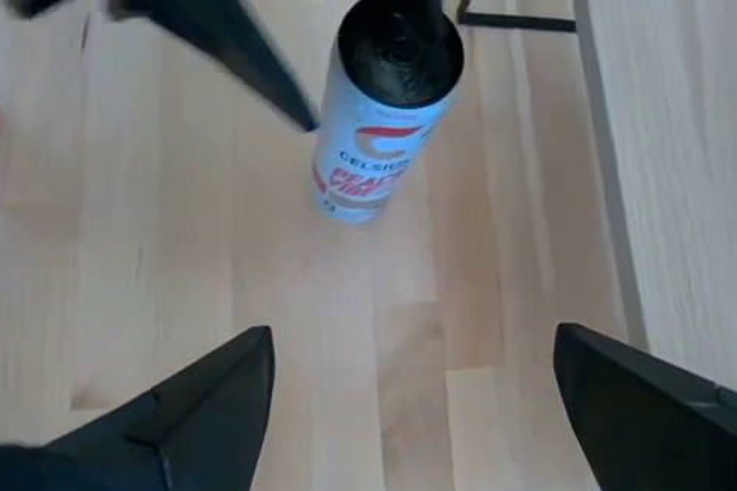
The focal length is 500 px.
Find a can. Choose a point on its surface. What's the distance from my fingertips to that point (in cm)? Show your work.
Where the fingertips would meet: pixel (415, 357), depth: about 10.9 cm
Can: pixel (394, 67), depth: about 20.6 cm
Ahead = object depth - fingertip depth = 20.6 - 10.9 = 9.7 cm
Right of the fingertips: about 0.1 cm
Down from the fingertips: about -10.4 cm
Total distance = sqrt(ahead^2 + right^2 + down^2) = sqrt(9.7^2 + 0.1^2 + (-10.4)^2) = 14.2 cm
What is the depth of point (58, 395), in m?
0.294
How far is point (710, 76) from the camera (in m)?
0.248
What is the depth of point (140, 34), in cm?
34.9
